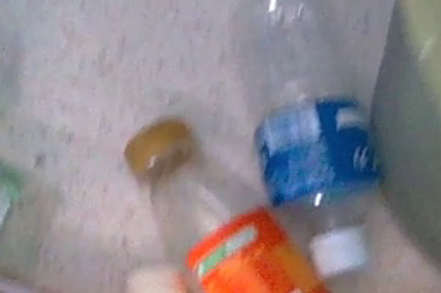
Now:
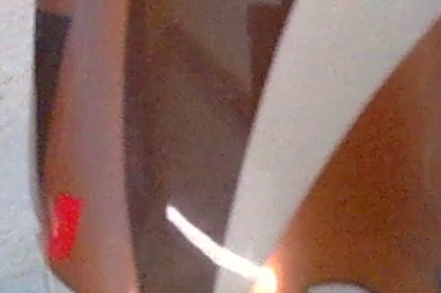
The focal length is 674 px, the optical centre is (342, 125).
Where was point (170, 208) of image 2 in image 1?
moved
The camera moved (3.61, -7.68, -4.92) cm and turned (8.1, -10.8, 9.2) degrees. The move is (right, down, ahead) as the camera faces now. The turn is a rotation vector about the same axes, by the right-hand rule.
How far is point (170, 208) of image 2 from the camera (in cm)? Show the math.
Match in image 1: it moved, so can't triangulate
Estimated depth: about 5.5 cm
